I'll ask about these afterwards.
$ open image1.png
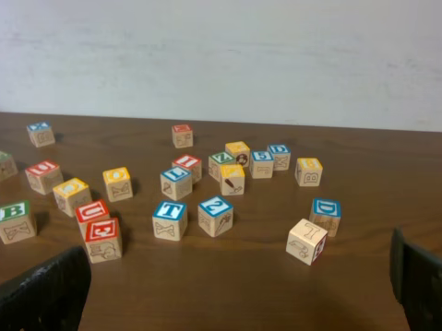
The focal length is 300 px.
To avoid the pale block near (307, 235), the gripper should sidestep left.
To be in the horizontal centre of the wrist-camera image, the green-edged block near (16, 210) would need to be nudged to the right.
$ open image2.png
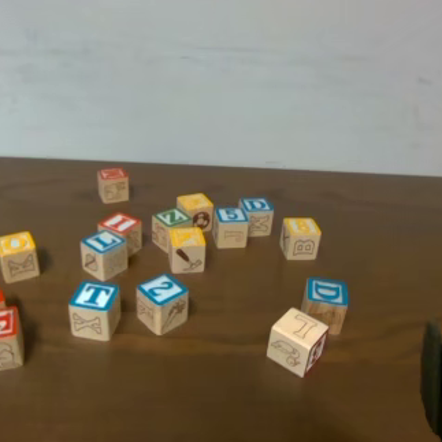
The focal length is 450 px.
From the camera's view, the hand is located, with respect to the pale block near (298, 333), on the left.
